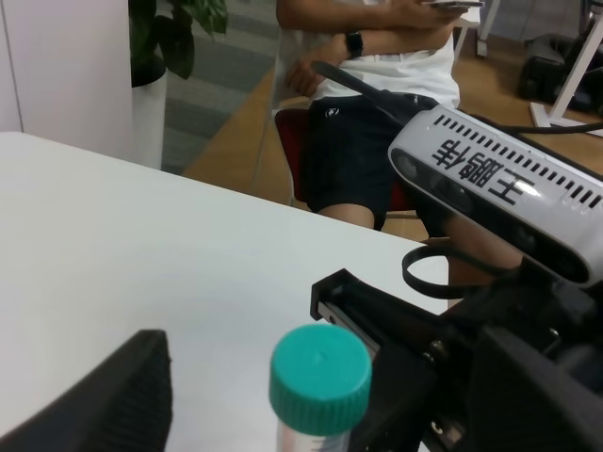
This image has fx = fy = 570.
pixel (3, 27) further from lens than pixel (495, 285)
=> Yes.
pixel (547, 56) further from lens than pixel (134, 376)
=> Yes.
pixel (556, 116) further from lens than pixel (53, 43)
=> Yes.
What's the range from the camera to pixel (494, 86)? Give it in millimeters.
=> 3241 millimetres or so.
I'd like to know the distance between pixel (495, 285) and pixel (556, 116). Give it in millimeters.
=> Close to 3062 millimetres.
